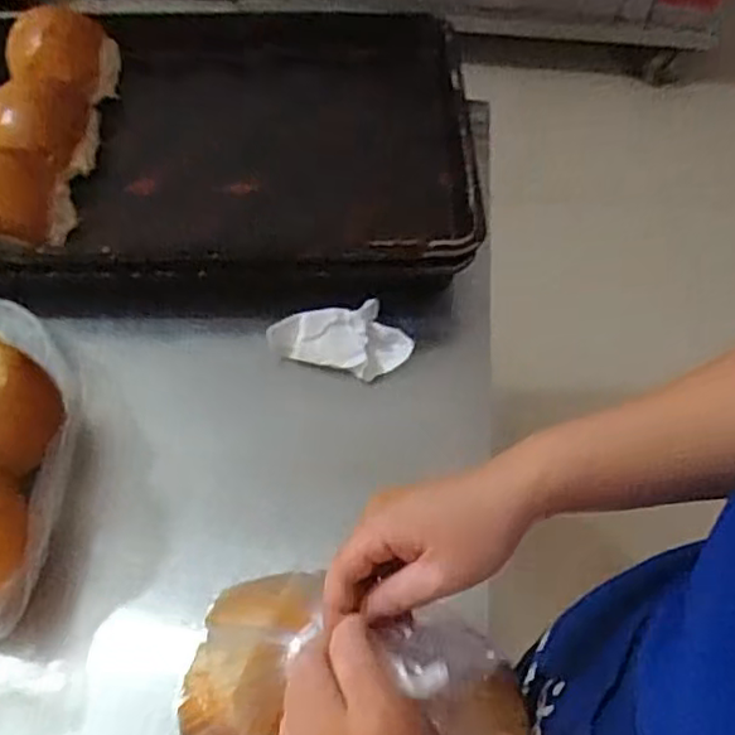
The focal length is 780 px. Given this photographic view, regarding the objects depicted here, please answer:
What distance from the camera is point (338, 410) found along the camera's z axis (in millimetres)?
762

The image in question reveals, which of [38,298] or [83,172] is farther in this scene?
[83,172]

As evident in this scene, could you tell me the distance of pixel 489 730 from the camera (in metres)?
0.47

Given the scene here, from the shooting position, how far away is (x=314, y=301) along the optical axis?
0.79m

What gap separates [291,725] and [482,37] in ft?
6.82

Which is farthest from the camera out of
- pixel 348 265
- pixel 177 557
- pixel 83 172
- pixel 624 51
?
pixel 624 51

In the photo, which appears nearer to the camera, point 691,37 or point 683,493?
point 683,493

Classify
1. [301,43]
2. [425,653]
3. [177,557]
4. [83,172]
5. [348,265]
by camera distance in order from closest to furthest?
[425,653] → [177,557] → [348,265] → [83,172] → [301,43]

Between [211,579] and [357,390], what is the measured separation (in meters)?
0.23

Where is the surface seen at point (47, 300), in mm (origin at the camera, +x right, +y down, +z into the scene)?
(-333, -66, 799)

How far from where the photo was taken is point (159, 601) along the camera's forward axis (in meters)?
0.66

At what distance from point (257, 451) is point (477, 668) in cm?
35.2

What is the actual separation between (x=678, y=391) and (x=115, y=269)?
555mm

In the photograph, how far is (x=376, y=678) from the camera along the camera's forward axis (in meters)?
0.36

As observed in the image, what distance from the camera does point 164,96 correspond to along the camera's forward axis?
39.61 inches

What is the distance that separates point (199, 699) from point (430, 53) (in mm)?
860

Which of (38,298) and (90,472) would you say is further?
(38,298)

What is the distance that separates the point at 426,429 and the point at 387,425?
41 millimetres

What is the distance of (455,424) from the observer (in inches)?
31.18

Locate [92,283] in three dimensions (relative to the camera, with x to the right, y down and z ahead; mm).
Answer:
(-282, -83, 790)

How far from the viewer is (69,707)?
60.1cm

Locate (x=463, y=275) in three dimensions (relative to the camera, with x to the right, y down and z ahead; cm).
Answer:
(9.6, -9.1, 80.2)

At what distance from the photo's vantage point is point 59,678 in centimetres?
61.7
